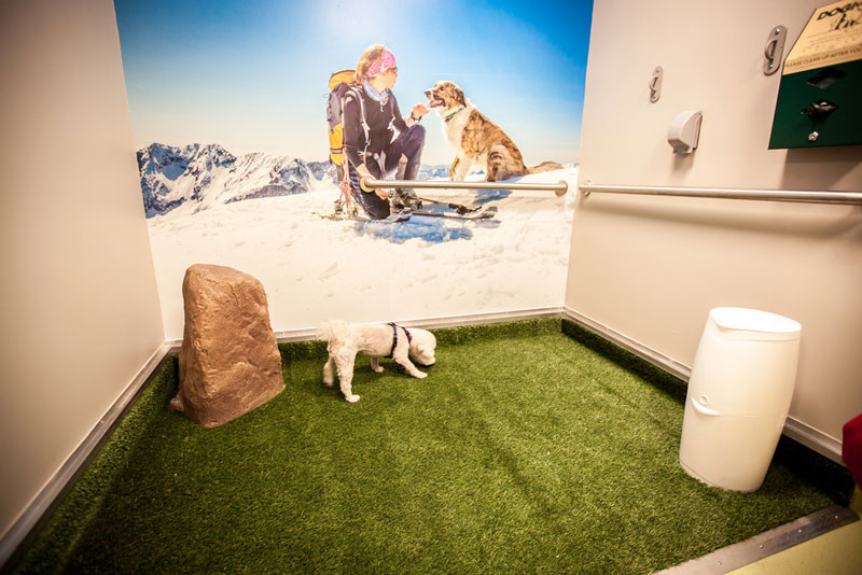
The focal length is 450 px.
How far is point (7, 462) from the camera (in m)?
1.157
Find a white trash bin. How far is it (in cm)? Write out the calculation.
Location: (738, 396)
Opposite edges: (717, 485), (758, 310)
Apparent size = √((758 − 717)² + (485 − 310)²) = 180 px
Actual size ≈ 57.0 cm
Distance = focal length × actual size / apparent size = 450 × 57.0 / 180 = 142.5 cm
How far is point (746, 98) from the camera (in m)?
1.604
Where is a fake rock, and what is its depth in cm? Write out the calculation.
Location: (224, 346)
Opposite edges: (222, 266), (226, 421)
Apparent size = √((226 − 222)² + (421 − 266)²) = 155 px
Actual size ≈ 60.8 cm
Distance = focal length × actual size / apparent size = 450 × 60.8 / 155 = 176.5 cm
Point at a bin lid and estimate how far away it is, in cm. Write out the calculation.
Location: (755, 322)
Opposite edges: (709, 313), (801, 330)
Apparent size = √((801 − 709)² + (330 − 313)²) = 94 px
Actual size ≈ 29.6 cm
Distance = focal length × actual size / apparent size = 450 × 29.6 / 94 = 141.7 cm
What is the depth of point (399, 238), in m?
2.301
